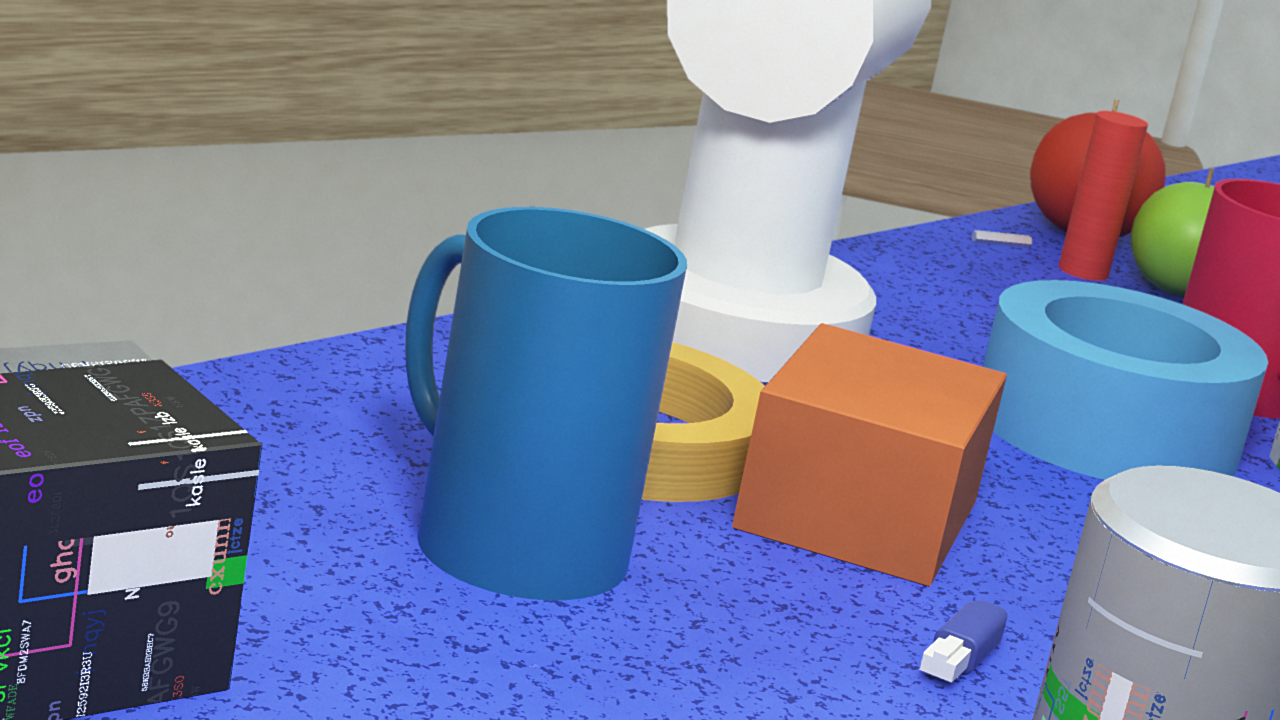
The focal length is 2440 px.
Measured from the camera, the box located at (869, 452) is 34.0 inches away.
Measured from the camera, the spot at (1073, 270) is 49.8 inches away.
Measured from the camera, the cylinder located at (1102, 195) is 49.2 inches away.
